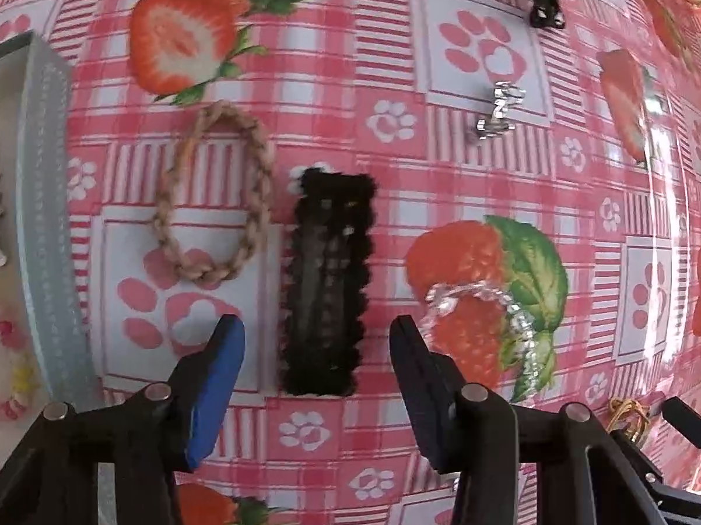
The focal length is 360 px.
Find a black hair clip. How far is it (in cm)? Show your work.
Pixel: (325, 282)
Edge pixels: (316, 394), (337, 172)
Apparent size = √((337 − 316)² + (394 − 172)²) = 223 px
Real size ≈ 7.9 cm
Depth = focal length × real size ÷ apparent size = 360 × 7.9 ÷ 223 = 12.8 cm
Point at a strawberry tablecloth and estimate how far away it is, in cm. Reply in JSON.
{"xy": [428, 78], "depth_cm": 13.8}
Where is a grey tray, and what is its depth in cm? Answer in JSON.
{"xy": [44, 206], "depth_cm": 10.2}
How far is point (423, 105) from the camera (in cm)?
13.7
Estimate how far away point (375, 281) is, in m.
0.131
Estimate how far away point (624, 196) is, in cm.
14.7
